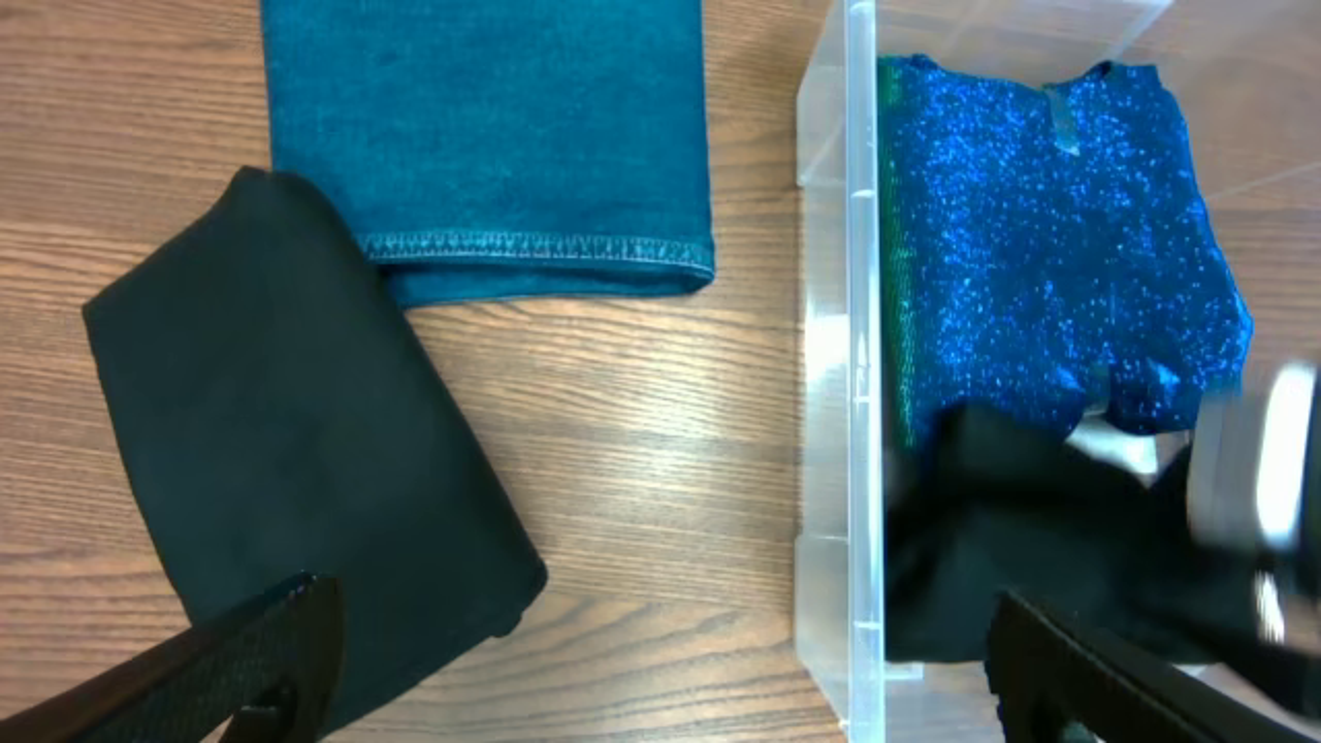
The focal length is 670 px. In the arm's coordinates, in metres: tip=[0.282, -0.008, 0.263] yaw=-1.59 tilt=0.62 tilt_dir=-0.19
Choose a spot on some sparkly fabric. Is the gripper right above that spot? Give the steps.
Sparkly fabric: pixel (1066, 310)
Where the gripper would land: (603, 513)
Offset right in the picture: about 0.243 m
Offset up in the picture: about 0.108 m
Picture right, in the arm's axes = (cos(yaw), sin(yaw)) = (cos(-1.59), sin(-1.59)) = (-0.019, -1.000)
Picture up, in the arm's axes = (-sin(yaw), cos(yaw)) = (1.000, -0.019)
Move = offset right * picture right + offset up * picture up = 0.243 * (-0.019, -1.000) + 0.108 * (1.000, -0.019) = (0.103, -0.245) m
New position = tip + move = (0.282, -0.008) + (0.103, -0.245) = (0.385, -0.253) m
Distance to move = sqrt(0.103^2 + (-0.245)^2) = 0.266 m
Lined up (within 0.02 m)? 0.266 >= 0.02, so no
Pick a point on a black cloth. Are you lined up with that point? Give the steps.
Black cloth: pixel (310, 467)
Where the gripper would land: (603, 513)
Offset right in the picture: about -0.132 m
Offset up in the picture: about 0.022 m
Picture right, in the arm's axes = (cos(yaw), sin(yaw)) = (cos(-1.59), sin(-1.59)) = (-0.019, -1.000)
Picture up, in the arm's axes = (-sin(yaw), cos(yaw)) = (1.000, -0.019)
Move = offset right * picture right + offset up * picture up = -0.132 * (-0.019, -1.000) + 0.022 * (1.000, -0.019) = (0.025, 0.132) m
New position = tip + move = (0.282, -0.008) + (0.025, 0.132) = (0.307, 0.124) m
Distance to move = sqrt(0.025^2 + 0.132^2) = 0.134 m
Lined up (within 0.02 m)? 0.134 >= 0.02, so no
